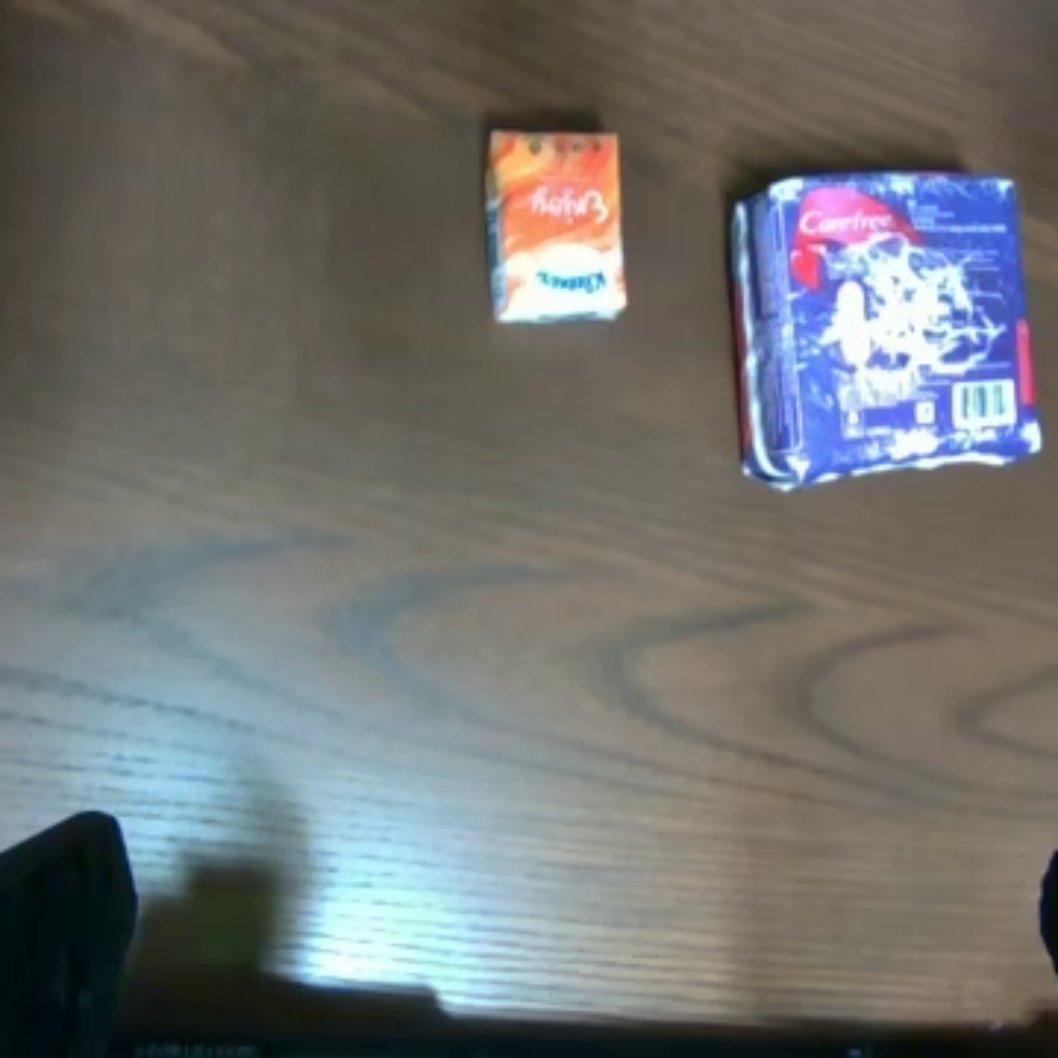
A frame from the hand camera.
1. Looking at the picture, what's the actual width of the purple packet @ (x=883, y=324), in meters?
0.125 m
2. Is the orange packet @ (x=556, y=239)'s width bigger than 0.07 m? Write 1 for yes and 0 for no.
0
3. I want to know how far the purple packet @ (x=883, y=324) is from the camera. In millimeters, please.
399 mm
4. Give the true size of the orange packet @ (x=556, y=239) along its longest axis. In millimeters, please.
76 mm
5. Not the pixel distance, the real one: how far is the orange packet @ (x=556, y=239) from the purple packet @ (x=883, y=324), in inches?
5.5 in
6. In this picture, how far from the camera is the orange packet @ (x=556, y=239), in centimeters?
39.0 cm
